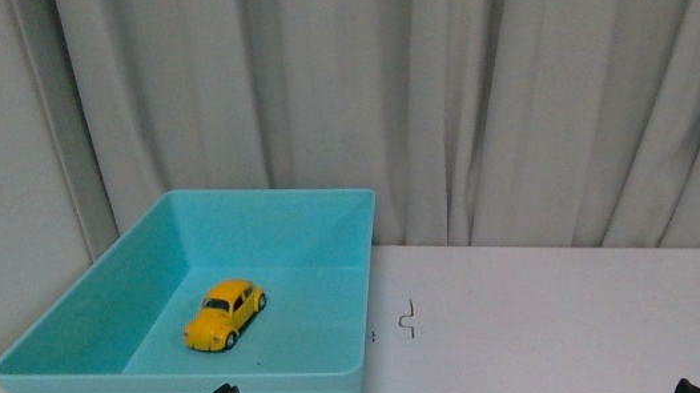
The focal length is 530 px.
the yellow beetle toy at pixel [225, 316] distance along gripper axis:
13.2 in.
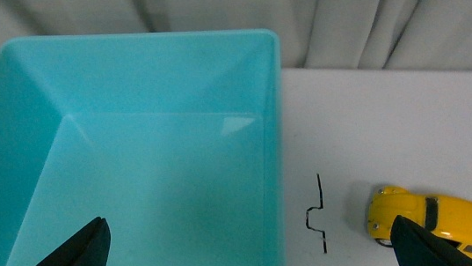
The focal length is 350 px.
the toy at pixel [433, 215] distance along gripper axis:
4.7 in.
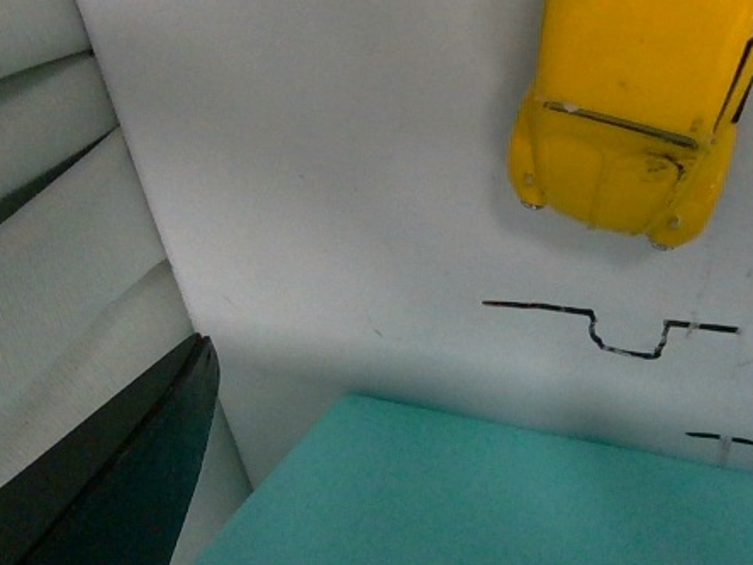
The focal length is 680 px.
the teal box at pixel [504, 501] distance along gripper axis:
1.9 in.
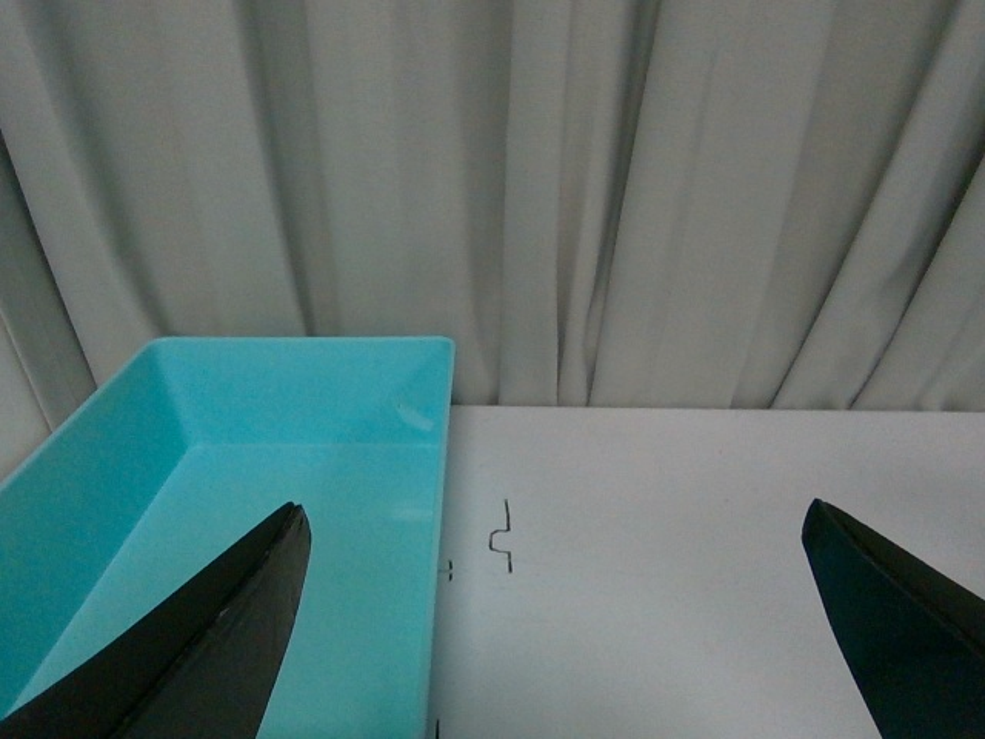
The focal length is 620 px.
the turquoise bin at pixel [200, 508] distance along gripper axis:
10.7 in.
